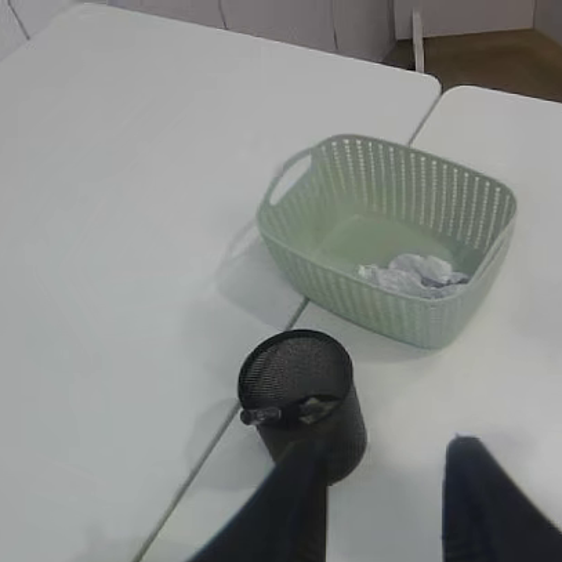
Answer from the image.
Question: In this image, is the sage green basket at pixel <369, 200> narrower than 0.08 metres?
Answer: No

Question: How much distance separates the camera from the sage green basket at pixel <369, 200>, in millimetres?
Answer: 695 millimetres or so.

